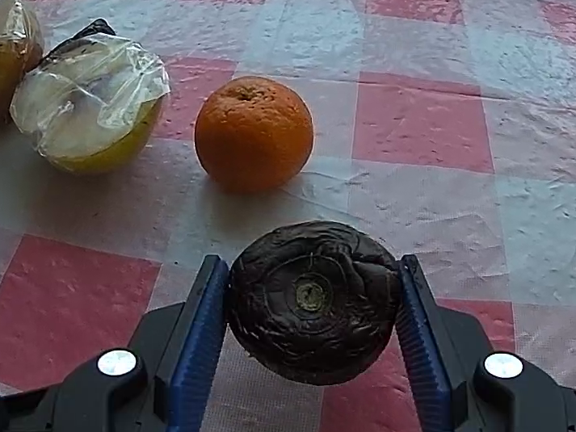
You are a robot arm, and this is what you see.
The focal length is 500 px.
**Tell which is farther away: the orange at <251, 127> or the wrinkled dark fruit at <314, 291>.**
orange

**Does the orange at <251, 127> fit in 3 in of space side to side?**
yes

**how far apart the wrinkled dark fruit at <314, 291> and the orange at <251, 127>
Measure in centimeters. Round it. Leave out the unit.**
7

